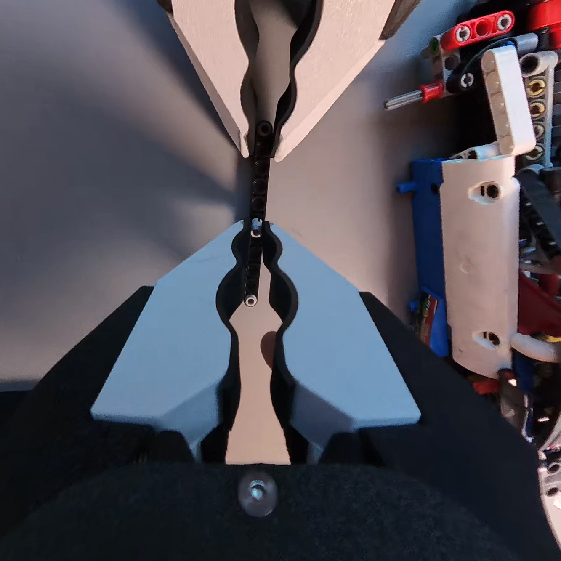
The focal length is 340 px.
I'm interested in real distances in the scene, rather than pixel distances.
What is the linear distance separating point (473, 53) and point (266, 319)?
0.15 meters

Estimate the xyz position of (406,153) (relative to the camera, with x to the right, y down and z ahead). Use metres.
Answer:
(0.060, -0.062, 0.164)

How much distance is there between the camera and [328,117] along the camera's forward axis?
0.15m

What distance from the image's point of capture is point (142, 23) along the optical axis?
12.7 centimetres

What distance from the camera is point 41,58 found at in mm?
125

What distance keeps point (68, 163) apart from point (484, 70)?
0.567ft

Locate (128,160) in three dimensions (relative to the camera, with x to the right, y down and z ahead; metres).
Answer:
(-0.069, -0.054, 0.145)

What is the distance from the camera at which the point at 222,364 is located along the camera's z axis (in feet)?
0.24

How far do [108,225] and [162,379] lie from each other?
0.11 m

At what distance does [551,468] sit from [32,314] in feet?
0.88

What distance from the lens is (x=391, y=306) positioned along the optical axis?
0.19 metres

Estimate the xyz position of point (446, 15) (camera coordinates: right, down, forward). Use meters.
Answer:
(0.072, -0.115, 0.144)

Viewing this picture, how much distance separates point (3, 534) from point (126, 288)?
5.01 inches

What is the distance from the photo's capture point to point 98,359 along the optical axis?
0.07 meters

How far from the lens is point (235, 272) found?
0.10 m

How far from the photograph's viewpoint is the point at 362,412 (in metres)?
0.07

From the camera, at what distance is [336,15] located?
3.50 inches

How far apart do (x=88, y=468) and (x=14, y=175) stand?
142mm
